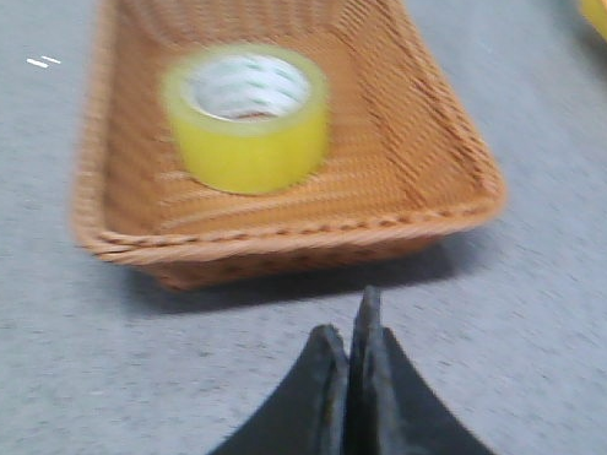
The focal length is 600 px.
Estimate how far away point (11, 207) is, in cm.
41.0
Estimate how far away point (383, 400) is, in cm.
8.7
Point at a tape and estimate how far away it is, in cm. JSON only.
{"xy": [247, 103], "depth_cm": 46.2}
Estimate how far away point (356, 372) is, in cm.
10.9
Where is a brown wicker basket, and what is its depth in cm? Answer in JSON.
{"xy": [410, 177], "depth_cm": 42.7}
